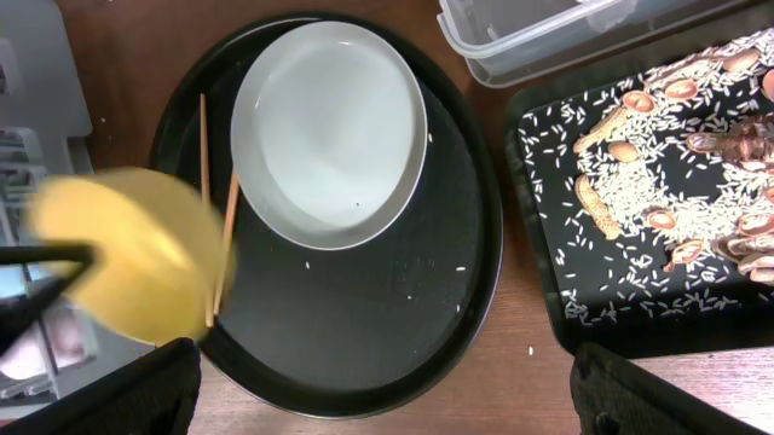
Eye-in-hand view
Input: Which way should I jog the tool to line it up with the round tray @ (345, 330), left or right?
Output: left
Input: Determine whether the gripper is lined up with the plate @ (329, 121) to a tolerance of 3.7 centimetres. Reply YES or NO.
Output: NO
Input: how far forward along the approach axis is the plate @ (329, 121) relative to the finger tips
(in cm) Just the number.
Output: 27.5
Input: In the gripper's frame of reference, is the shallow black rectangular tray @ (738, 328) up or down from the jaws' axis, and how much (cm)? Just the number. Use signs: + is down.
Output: +9.3
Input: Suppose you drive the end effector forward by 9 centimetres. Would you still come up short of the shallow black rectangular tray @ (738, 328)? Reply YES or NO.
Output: YES
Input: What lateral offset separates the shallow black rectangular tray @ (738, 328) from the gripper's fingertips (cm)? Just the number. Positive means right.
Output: +22.1
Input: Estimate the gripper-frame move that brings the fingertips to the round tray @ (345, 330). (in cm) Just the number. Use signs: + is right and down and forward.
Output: -3.7, +17.5, +21.5
